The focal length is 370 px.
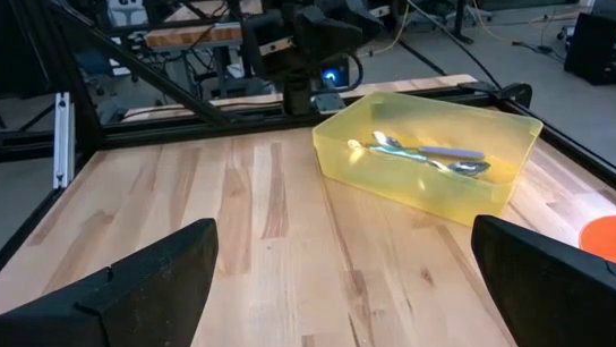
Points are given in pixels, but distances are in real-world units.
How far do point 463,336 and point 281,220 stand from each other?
231mm

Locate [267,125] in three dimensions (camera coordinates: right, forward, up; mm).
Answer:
(-70, 655, 84)

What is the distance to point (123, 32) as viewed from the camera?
1602mm

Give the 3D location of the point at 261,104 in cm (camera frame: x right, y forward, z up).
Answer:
(-9.0, 72.1, 13.2)

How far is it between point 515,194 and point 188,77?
148.9 centimetres

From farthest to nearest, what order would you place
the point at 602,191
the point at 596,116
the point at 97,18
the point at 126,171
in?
the point at 596,116 > the point at 97,18 > the point at 126,171 > the point at 602,191

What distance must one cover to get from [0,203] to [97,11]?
1262mm

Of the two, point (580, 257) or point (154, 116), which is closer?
point (580, 257)

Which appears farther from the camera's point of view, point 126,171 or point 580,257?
point 126,171

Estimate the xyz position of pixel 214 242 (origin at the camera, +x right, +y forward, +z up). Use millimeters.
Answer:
(-27, 107, -20)

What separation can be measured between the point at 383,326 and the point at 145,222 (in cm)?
31.2

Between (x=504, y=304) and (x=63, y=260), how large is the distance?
461mm

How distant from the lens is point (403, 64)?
137.97 inches

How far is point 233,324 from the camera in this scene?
0.33 m

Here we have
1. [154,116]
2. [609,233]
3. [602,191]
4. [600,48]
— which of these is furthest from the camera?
[600,48]

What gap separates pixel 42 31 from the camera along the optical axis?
53.7 cm

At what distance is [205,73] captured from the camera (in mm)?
2756

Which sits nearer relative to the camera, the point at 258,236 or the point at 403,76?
the point at 258,236

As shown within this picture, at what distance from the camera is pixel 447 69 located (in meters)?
3.41

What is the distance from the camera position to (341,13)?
1.317ft

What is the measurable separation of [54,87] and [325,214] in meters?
0.47

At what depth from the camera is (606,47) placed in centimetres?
279.6

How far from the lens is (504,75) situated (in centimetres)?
325.3
